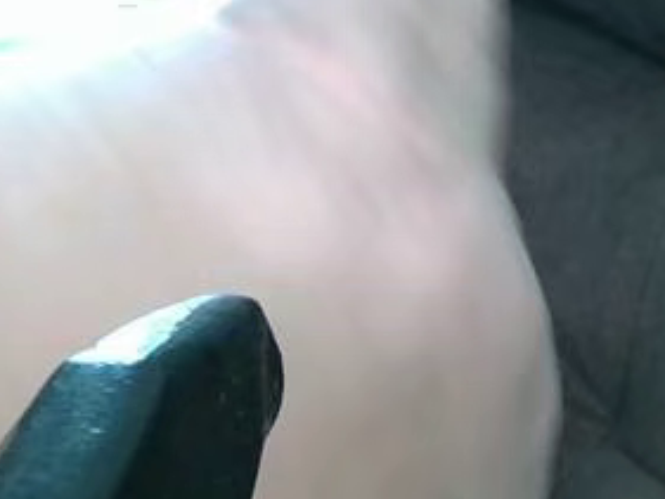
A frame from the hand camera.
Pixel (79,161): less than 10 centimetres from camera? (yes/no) no
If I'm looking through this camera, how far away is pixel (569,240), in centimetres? ~51.2 centimetres
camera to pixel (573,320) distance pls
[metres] ~0.506 metres
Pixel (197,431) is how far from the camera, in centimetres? ~7.9 centimetres
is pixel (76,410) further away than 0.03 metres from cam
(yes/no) yes
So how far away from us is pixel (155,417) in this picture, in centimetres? ~7.2 centimetres
